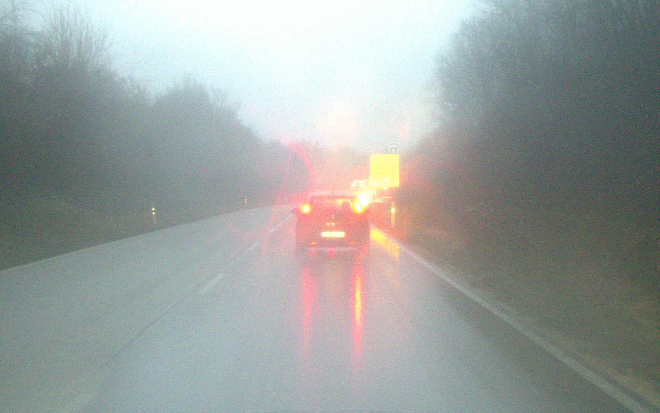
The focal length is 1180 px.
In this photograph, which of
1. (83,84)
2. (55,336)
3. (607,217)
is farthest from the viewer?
(83,84)

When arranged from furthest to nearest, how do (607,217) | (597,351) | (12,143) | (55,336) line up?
1. (12,143)
2. (607,217)
3. (55,336)
4. (597,351)

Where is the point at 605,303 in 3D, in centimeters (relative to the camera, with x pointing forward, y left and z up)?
(1469, -347, -125)

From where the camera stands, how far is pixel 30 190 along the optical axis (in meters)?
41.9

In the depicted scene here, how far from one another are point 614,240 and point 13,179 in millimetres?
22093

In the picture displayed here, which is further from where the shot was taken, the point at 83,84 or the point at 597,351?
the point at 83,84

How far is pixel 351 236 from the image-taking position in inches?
993

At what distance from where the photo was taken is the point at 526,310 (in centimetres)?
1477

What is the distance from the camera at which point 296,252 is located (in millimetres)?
25156

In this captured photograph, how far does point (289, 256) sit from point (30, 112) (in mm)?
19320

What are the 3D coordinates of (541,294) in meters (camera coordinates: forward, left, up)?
(16.58, -3.02, -1.29)

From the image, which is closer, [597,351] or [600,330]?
[597,351]

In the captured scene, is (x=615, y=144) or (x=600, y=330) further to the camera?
(x=615, y=144)

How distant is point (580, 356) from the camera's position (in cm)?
1109

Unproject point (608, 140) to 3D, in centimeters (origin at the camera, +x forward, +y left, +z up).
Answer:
(4251, -1014, 219)

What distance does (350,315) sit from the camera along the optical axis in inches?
996

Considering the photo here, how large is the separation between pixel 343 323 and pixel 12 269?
7320 millimetres

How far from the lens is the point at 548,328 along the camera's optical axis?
12.9 m

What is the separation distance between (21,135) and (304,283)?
59.3 ft

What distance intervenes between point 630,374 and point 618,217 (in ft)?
76.8

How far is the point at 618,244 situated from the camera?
3277cm

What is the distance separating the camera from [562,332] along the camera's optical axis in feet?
41.0

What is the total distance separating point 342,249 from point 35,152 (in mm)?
22385
